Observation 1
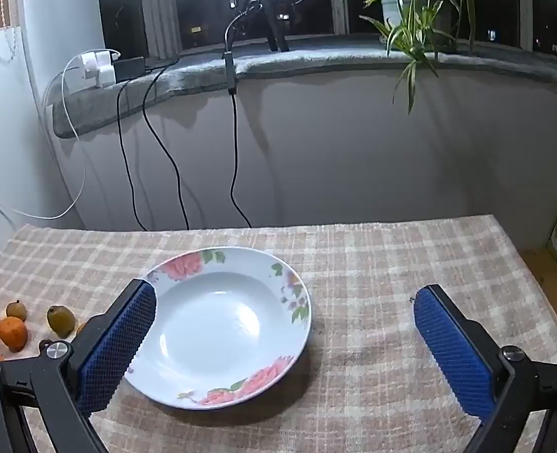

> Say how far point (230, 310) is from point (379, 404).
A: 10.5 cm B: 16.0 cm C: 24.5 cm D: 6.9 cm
B: 16.0 cm
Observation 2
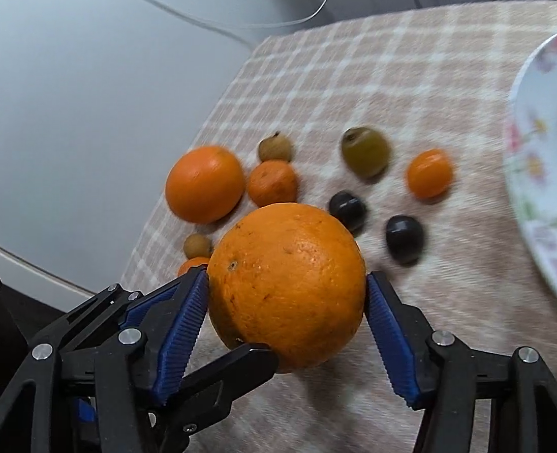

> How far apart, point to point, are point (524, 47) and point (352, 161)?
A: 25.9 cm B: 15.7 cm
B: 15.7 cm
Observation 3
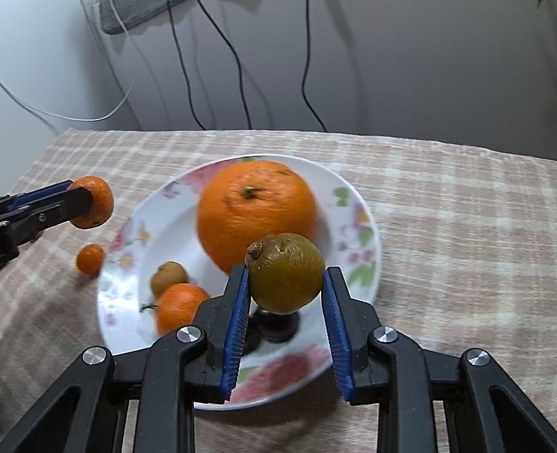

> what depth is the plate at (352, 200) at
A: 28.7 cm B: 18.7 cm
B: 18.7 cm
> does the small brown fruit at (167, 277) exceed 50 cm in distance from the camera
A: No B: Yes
A: No
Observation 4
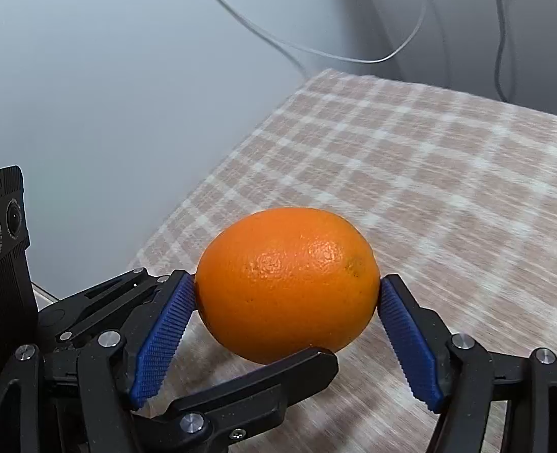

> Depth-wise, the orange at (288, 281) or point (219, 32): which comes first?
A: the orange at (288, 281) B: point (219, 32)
A: the orange at (288, 281)
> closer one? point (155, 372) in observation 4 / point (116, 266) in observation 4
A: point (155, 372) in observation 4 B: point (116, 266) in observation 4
A: point (155, 372) in observation 4
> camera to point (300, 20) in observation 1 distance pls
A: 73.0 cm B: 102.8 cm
B: 102.8 cm
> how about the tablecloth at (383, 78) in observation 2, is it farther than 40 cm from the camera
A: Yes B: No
B: No
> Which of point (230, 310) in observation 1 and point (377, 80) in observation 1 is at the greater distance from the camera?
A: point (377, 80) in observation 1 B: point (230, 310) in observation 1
A: point (377, 80) in observation 1
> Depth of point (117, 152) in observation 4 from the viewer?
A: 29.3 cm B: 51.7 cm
A: 29.3 cm
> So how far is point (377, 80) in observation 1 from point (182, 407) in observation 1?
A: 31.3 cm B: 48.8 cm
B: 48.8 cm
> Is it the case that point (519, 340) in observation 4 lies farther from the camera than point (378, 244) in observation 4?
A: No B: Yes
A: No
